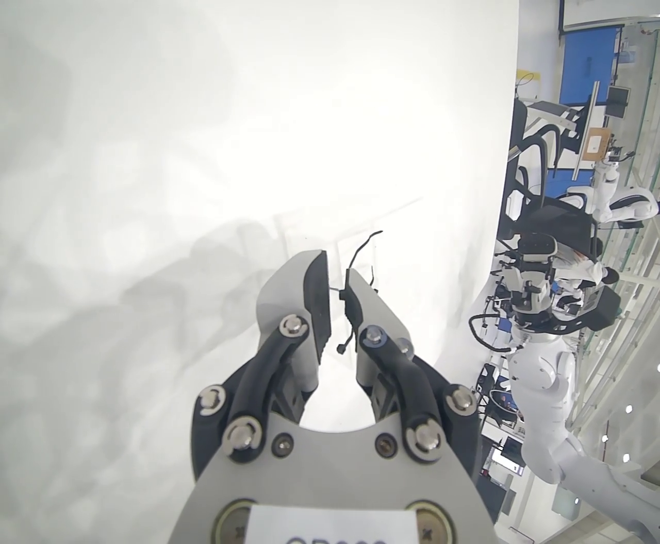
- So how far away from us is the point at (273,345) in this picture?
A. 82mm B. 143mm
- A. 82mm
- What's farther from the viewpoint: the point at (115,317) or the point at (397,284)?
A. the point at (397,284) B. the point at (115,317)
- A. the point at (397,284)
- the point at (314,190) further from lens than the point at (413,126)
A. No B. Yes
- A. No
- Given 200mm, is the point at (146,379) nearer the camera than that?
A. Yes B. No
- A. Yes
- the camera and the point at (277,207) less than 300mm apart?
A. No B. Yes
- B. Yes
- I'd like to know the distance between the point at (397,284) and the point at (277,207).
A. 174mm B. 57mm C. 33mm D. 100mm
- A. 174mm
